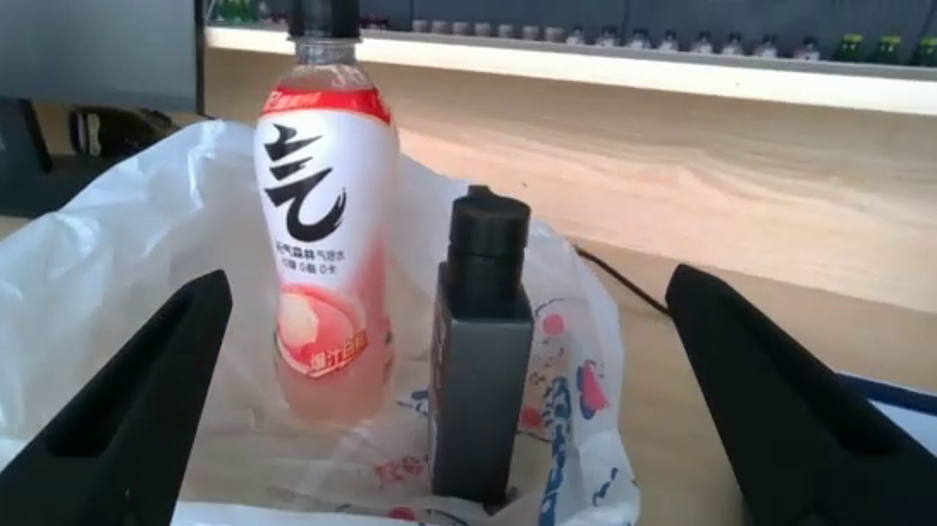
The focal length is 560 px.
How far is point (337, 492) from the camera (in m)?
0.26
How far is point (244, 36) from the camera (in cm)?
53.9
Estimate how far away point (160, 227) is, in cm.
22.0
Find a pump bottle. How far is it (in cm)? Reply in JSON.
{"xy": [478, 360], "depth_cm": 23.5}
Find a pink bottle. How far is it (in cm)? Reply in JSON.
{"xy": [324, 241], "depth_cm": 26.0}
